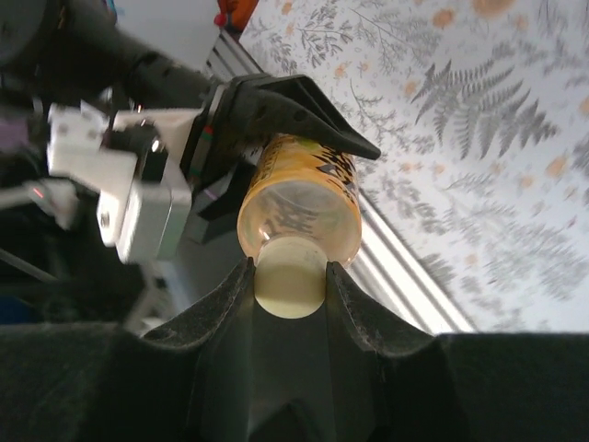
Euclidean distance to the small pale round plastic cap at <289, 280> from fingertips (millimeters) = 34
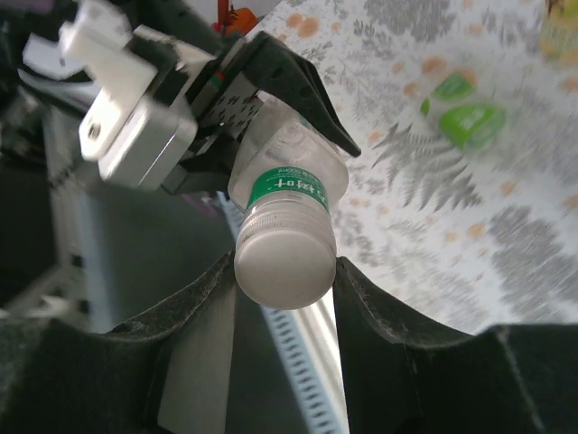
Euclidean distance to the green label at <282, 178> from fingertips (millimeters) = 36
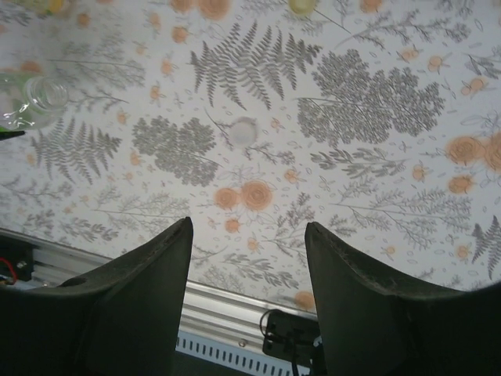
Euclidean distance to the whitish bottle cap at <243, 135> from fingertips (millimeters) = 252
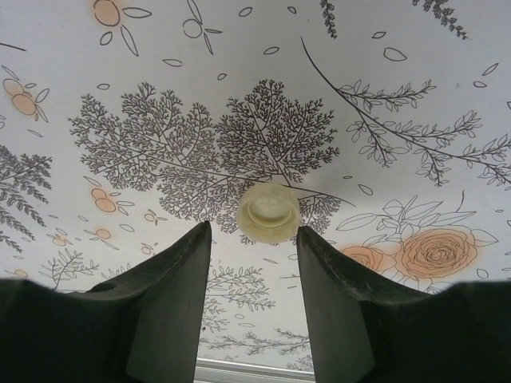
Euclidean distance to the small pale round plastic cap at <268, 211> from fingertips (millimeters) = 12
